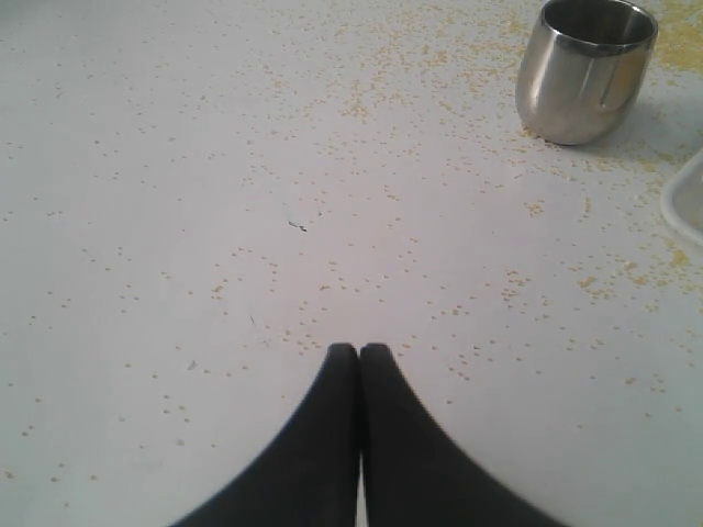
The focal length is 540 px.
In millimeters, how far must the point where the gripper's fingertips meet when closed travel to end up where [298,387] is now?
141

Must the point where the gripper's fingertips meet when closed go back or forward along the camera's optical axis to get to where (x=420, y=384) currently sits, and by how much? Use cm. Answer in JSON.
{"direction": "forward", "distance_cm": 13.1}

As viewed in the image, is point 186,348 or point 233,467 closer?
point 233,467

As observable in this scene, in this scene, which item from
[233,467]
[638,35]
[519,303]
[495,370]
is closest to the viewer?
[233,467]

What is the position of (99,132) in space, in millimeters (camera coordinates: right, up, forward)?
(-186, 79, 404)

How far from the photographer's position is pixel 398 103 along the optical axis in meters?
0.41

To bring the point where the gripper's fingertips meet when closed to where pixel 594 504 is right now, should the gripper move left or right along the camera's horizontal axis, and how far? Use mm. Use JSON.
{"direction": "right", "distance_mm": 94}

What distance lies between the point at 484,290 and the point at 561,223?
0.231ft

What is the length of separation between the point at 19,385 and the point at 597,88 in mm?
348

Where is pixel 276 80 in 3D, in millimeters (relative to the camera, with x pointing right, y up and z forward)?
(-60, 130, 442)

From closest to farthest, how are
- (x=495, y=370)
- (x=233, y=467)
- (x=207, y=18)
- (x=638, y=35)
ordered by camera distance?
(x=233, y=467) < (x=495, y=370) < (x=638, y=35) < (x=207, y=18)

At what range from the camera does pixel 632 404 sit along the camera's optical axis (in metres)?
0.24

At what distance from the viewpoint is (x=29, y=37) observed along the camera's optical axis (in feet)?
1.69

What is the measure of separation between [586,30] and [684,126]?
0.325 ft

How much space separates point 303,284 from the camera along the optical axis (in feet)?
0.97

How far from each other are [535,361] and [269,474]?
0.697ft

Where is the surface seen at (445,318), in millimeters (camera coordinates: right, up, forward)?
(49, -41, 275)

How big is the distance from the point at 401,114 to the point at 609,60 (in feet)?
0.47

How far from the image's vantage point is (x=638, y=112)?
1.270 feet

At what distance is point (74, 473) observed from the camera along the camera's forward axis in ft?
0.76

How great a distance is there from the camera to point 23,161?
0.38m

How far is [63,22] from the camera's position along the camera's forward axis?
535 millimetres

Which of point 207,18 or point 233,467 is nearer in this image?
point 233,467

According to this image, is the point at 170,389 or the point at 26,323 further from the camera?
the point at 26,323

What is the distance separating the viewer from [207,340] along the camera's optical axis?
273mm

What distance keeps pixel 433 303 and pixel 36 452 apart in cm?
19.5

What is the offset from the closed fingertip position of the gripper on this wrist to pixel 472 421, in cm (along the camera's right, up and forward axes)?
(5.2, -4.8, 11.8)
